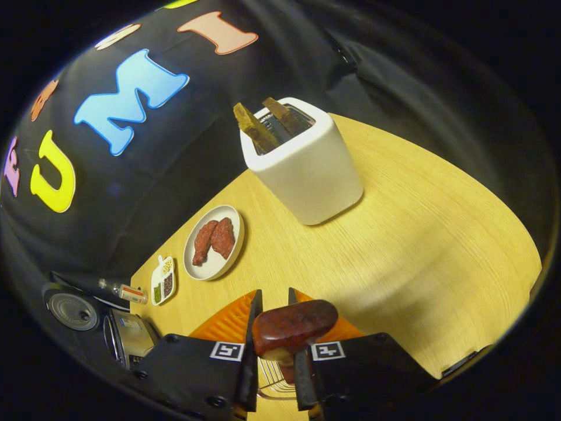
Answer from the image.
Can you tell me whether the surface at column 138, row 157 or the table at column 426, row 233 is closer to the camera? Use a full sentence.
Of the surface at column 138, row 157 and the table at column 426, row 233, the lower depth value goes to the table at column 426, row 233.

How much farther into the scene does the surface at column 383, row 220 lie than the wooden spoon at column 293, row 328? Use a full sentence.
The front-to-back separation from the wooden spoon at column 293, row 328 back to the surface at column 383, row 220 is 18.1 centimeters.

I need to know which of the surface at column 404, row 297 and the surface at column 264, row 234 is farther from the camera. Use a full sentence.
Depth comparison of the surface at column 404, row 297 and the surface at column 264, row 234: the farther is the surface at column 264, row 234.

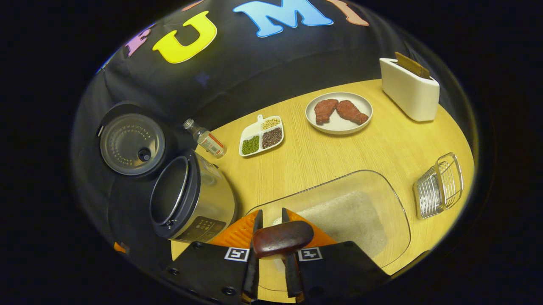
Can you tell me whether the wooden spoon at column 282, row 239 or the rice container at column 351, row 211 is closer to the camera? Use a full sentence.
Of the wooden spoon at column 282, row 239 and the rice container at column 351, row 211, the lower depth value goes to the wooden spoon.

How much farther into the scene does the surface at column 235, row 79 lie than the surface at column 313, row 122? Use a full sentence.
The front-to-back separation from the surface at column 313, row 122 back to the surface at column 235, row 79 is 10.8 centimeters.

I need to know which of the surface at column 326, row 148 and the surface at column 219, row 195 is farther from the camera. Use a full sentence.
Depth comparison of the surface at column 326, row 148 and the surface at column 219, row 195: the farther is the surface at column 326, row 148.

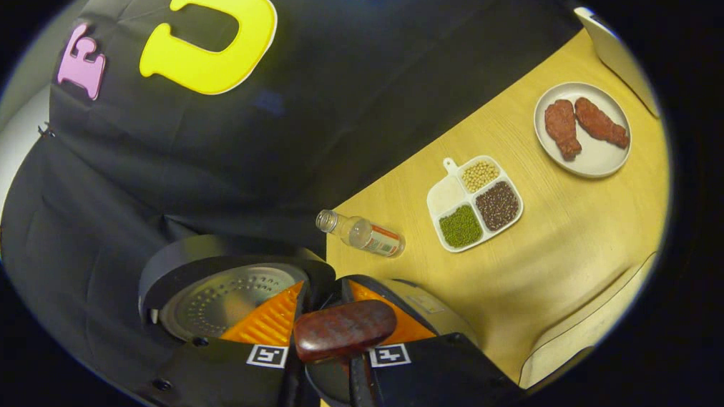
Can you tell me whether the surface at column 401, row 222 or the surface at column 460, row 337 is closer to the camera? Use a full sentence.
Of the surface at column 401, row 222 and the surface at column 460, row 337, the lower depth value goes to the surface at column 460, row 337.

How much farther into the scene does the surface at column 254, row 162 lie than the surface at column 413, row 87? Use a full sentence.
The front-to-back separation from the surface at column 413, row 87 back to the surface at column 254, row 162 is 11.2 centimeters.

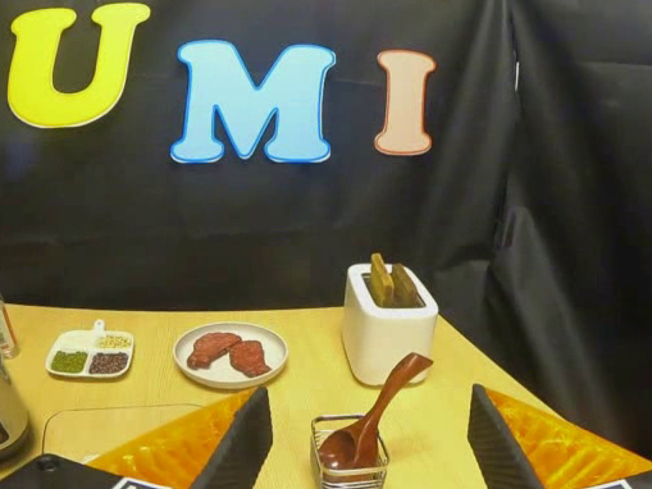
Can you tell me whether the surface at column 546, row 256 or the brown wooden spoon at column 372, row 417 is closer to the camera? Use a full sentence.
Of the surface at column 546, row 256 and the brown wooden spoon at column 372, row 417, the lower depth value goes to the brown wooden spoon at column 372, row 417.

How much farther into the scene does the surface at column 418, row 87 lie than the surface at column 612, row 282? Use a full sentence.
The front-to-back separation from the surface at column 612, row 282 back to the surface at column 418, row 87 is 17.3 centimeters.

